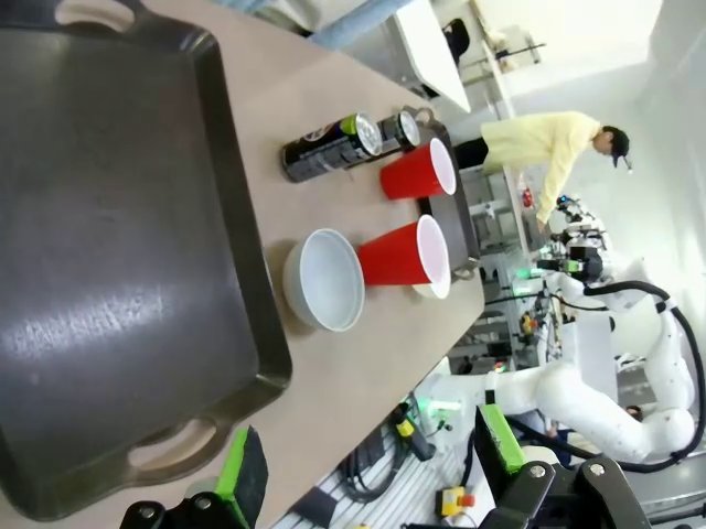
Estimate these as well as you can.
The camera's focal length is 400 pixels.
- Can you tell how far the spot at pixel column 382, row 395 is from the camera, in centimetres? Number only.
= 55.4
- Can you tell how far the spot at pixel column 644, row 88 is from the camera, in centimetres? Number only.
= 310.1
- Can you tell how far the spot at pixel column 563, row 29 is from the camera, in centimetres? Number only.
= 304.3
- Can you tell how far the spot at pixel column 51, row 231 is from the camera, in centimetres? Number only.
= 23.2
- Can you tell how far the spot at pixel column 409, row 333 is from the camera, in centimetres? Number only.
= 64.9
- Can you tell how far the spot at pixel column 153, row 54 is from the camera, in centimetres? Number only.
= 32.2
